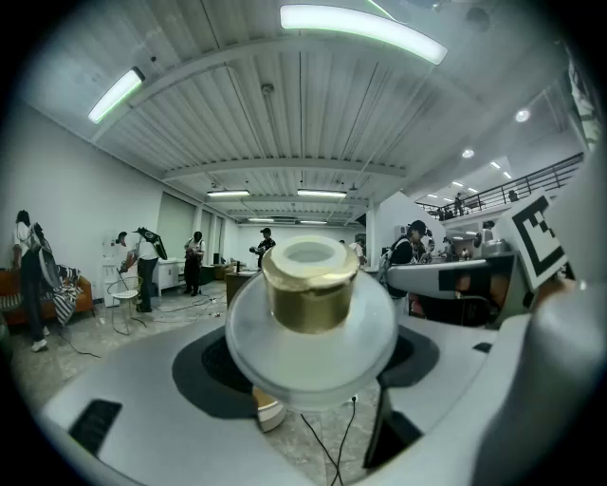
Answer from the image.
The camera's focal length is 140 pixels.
Check the photo: how much farther is the surface at (x=186, y=239) than the surface at (x=301, y=145)? Measure in m.
Answer:
1.58
Check the photo: how much farther is the surface at (x=333, y=166) than the surface at (x=280, y=131)? Measure in m.
Answer:
0.62
Give the depth of the surface at (x=367, y=123) relative to the camera. Measure in m.
Answer:
1.49
